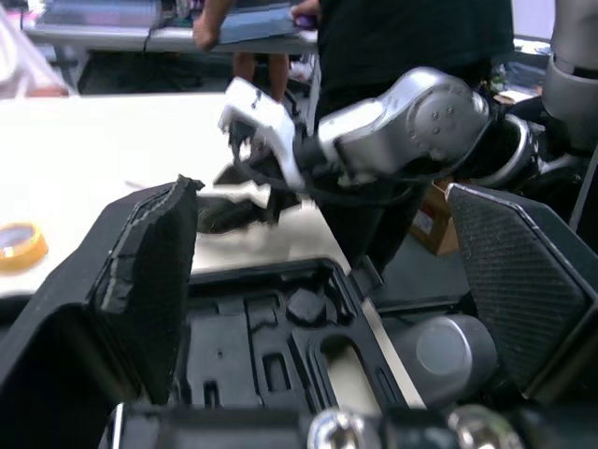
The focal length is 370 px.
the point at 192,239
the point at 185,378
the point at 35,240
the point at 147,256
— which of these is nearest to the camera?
the point at 147,256

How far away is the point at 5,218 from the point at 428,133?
1.467 feet

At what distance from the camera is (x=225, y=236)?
405mm

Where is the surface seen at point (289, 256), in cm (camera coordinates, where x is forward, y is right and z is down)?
(38.3, -1.1, 3.3)

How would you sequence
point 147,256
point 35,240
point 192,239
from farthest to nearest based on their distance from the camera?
point 35,240, point 192,239, point 147,256

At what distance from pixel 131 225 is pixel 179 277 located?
1.8 centimetres

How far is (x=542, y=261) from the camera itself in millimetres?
65

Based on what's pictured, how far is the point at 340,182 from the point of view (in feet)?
1.06

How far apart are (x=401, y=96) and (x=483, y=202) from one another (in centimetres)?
21.6

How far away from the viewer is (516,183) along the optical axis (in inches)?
12.60

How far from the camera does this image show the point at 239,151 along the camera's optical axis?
0.34m

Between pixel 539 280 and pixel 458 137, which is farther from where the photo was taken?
pixel 458 137

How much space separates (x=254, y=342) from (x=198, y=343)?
4.2cm

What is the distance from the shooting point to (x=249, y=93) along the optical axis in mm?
321

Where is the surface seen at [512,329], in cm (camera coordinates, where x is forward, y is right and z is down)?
(7.4, 4.3, 2.1)

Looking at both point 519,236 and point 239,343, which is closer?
point 519,236

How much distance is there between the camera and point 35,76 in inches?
35.17

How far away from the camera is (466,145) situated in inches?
11.98

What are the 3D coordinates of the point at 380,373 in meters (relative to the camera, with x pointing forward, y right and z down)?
(0.261, 0.058, 0.106)

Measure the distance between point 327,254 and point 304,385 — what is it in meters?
0.16

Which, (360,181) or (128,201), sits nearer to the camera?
(128,201)

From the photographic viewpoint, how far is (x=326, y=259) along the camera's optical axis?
347 mm

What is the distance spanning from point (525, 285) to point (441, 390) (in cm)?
40.4
